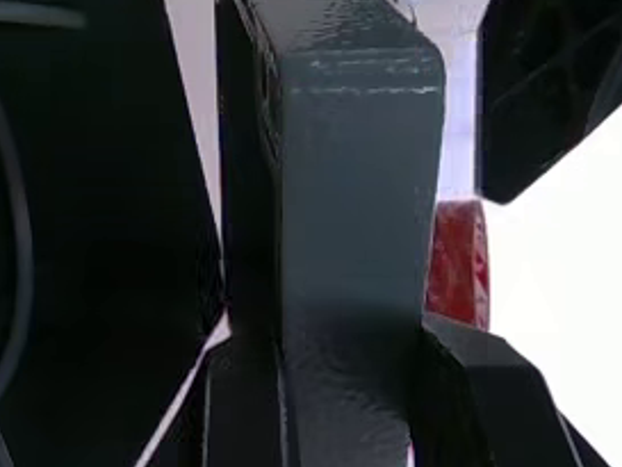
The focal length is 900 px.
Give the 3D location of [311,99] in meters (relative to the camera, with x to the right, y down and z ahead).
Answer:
(0.000, -0.012, 0.081)

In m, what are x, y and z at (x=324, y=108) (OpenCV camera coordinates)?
(0.001, -0.011, 0.081)

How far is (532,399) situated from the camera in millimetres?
74

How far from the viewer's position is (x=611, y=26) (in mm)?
149

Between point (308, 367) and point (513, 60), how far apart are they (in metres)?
0.083

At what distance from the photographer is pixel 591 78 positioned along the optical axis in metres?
0.152

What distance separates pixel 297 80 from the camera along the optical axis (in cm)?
8.0

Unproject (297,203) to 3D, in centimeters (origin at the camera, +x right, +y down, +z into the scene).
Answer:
(-0.1, -0.3, 8.5)

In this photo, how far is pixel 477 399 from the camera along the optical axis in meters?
0.074

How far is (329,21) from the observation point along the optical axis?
90 millimetres

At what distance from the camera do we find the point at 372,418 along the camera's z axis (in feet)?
0.315

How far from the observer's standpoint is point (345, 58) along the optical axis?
0.081 metres

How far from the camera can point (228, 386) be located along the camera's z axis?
8.0cm
